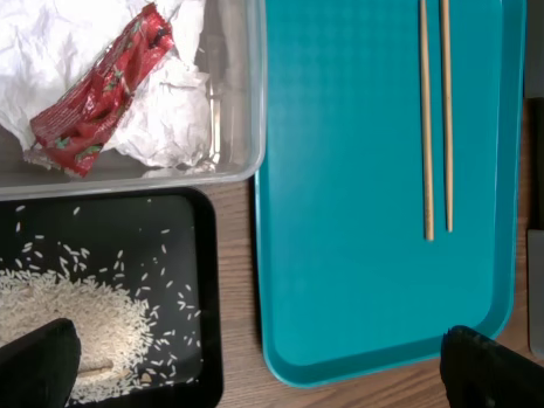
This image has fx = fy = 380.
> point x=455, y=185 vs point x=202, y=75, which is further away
point x=455, y=185
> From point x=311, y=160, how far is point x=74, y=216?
0.207 m
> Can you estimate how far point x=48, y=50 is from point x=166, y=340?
0.241 m
